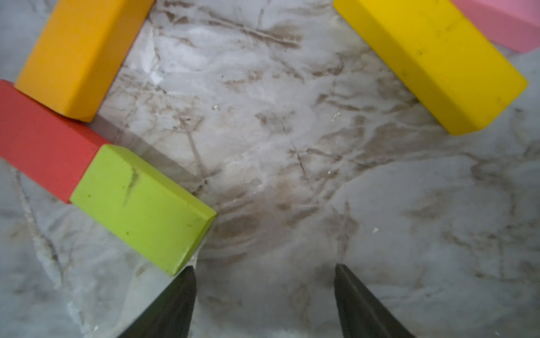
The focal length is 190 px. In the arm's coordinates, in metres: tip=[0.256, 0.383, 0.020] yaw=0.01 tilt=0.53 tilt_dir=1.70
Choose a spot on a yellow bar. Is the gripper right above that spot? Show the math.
Yellow bar: at (429, 61)
Where the gripper would land: (267, 272)
Gap right in the picture ≈ 0.074 m
Gap up in the picture ≈ 0.095 m
Picture right, in the arm's axes = (cos(yaw), sin(yaw)) = (cos(0.01), sin(0.01)) = (1.000, 0.010)
Picture up, in the arm's axes = (-sin(yaw), cos(yaw)) = (-0.010, 1.000)
Move = gap right × picture right + gap up × picture up = 0.074 × (1.000, 0.010) + 0.095 × (-0.010, 1.000) = (0.073, 0.096) m
New position = tip + move = (0.256, 0.383) + (0.073, 0.096) = (0.329, 0.479) m
Distance to move = √(0.073² + 0.096²) = 0.121 m
Lined up (within 0.02 m)? 0.121 ≥ 0.02, so no
